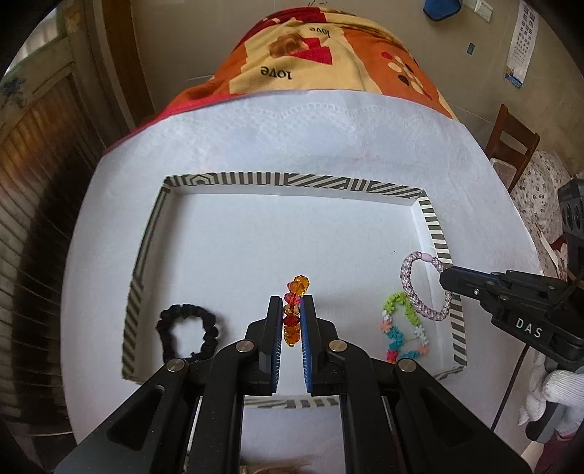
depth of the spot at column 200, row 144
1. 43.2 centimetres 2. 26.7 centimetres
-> 2
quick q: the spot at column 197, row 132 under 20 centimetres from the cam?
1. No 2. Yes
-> 1
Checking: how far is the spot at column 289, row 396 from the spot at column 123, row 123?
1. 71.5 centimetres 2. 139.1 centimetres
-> 1
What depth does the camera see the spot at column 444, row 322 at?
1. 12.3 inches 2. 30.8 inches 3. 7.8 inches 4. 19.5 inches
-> 3
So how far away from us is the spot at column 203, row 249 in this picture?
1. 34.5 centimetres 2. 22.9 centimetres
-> 2
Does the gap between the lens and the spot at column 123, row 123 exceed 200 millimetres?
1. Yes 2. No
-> 1
